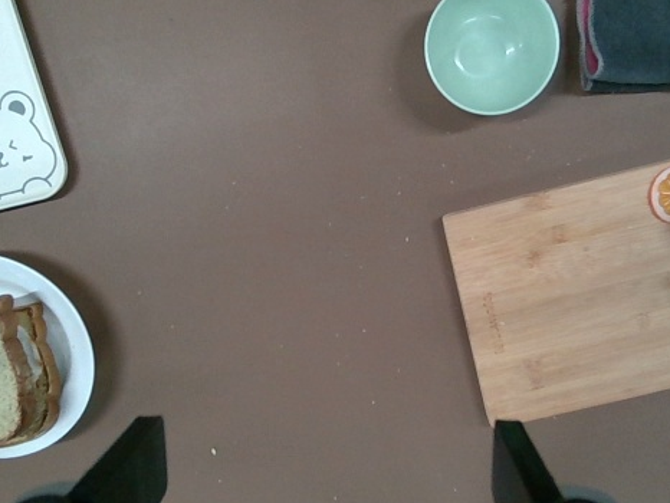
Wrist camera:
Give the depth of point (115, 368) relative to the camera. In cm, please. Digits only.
63.1
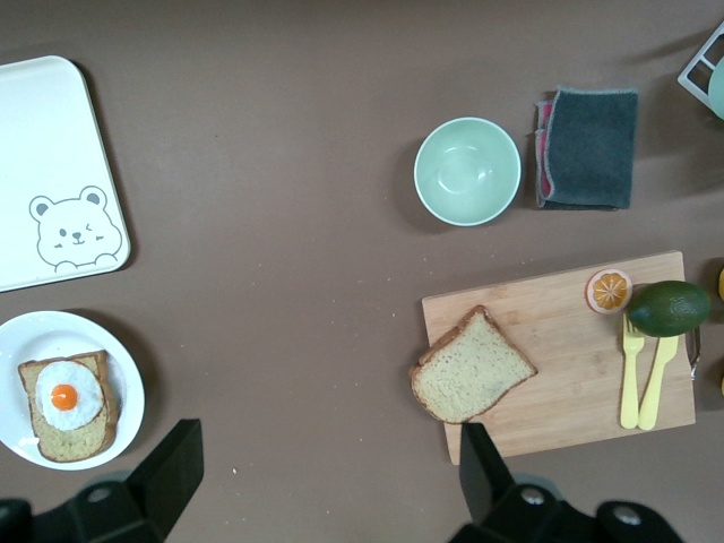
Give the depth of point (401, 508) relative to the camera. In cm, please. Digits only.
62.8
